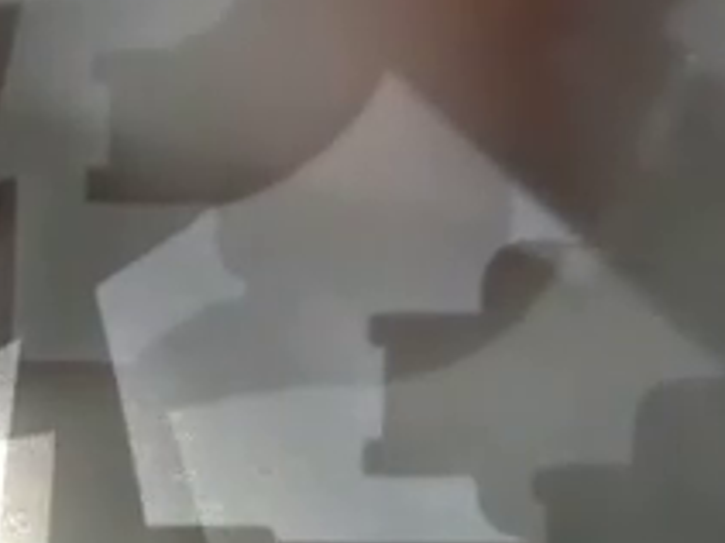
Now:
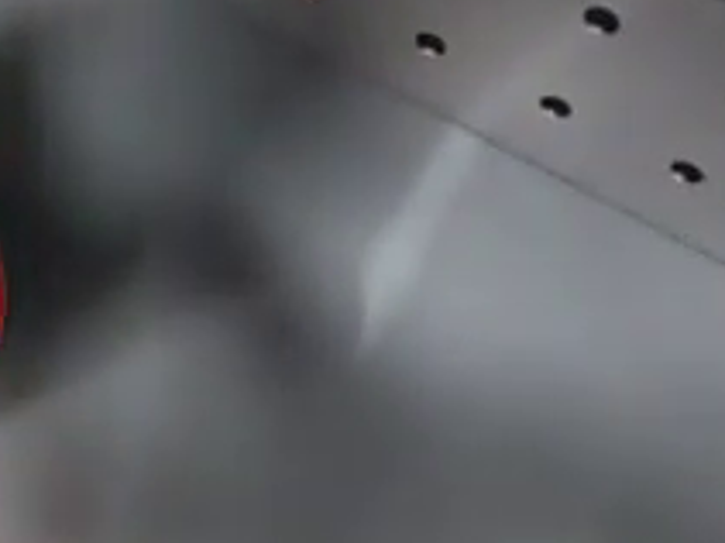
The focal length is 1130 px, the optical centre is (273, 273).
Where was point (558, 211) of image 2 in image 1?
out of view
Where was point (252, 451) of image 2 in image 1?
out of view
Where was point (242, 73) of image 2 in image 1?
out of view
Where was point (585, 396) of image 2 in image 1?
out of view
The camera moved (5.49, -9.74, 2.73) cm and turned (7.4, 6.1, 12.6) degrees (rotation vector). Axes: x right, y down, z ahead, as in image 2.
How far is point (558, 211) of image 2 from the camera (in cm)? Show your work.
Same point in image 1: out of view, so can't triangulate
Estimated depth ≈ 22.1 cm
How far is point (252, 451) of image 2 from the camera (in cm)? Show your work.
Same point in image 1: out of view, so can't triangulate
Estimated depth ≈ 20.4 cm
